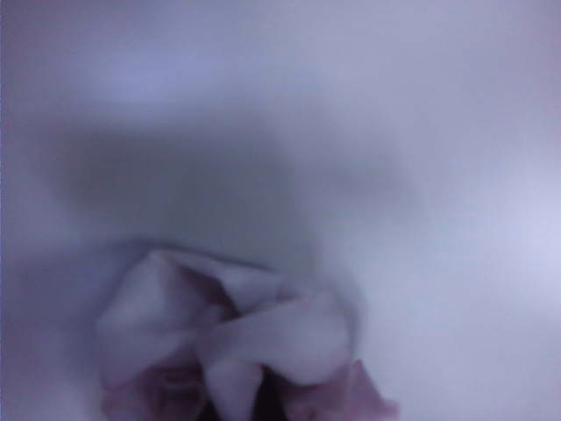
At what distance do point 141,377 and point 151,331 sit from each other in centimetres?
1.2

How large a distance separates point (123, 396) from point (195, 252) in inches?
1.71

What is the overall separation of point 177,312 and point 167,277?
0.01 metres

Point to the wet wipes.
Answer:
[237,337]

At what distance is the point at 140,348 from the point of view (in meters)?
0.11

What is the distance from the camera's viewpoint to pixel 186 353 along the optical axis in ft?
0.36

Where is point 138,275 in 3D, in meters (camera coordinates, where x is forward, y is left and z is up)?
(0.110, 0.041, -0.018)

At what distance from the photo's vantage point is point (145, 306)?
0.362 feet

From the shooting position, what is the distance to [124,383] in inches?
4.27

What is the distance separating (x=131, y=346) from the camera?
110 mm

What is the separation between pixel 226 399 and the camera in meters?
0.08

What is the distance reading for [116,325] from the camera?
0.11m

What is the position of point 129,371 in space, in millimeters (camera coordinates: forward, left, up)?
(109, 43, -43)

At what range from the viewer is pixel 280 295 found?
112mm
